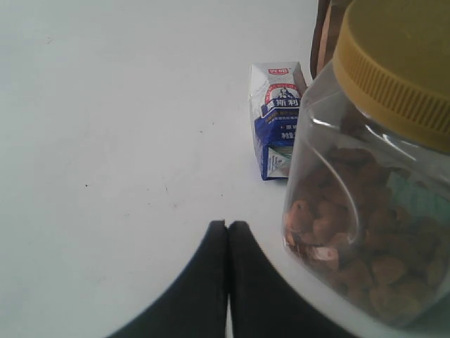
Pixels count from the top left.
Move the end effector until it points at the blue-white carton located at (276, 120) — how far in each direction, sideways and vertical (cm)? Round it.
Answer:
Roughly 4 cm to the right and 1 cm up.
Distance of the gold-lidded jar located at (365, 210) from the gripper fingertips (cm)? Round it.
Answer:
About 7 cm from the gold-lidded jar located at (365, 210).
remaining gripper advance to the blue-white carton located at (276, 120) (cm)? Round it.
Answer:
About 14 cm.
